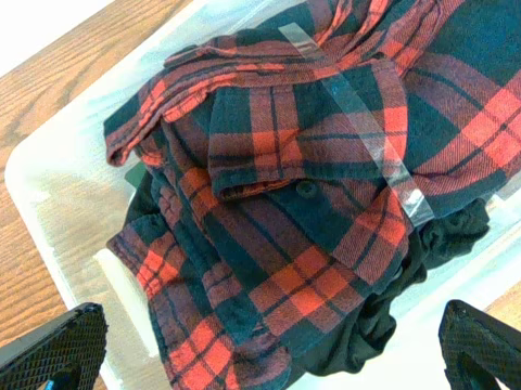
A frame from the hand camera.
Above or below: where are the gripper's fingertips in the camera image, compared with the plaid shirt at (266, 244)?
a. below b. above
a. below
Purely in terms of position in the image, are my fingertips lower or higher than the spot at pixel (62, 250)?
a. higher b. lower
b. lower
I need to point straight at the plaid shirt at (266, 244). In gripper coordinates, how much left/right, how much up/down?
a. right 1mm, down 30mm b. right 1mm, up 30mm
a. right 1mm, down 30mm
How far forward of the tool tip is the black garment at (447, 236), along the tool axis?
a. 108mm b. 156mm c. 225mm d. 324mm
a. 108mm
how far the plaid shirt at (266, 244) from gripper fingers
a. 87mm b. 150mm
a. 87mm
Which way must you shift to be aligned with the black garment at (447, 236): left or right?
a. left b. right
b. right
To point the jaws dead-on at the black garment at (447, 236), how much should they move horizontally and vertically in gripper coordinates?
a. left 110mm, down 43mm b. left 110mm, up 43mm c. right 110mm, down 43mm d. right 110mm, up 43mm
c. right 110mm, down 43mm
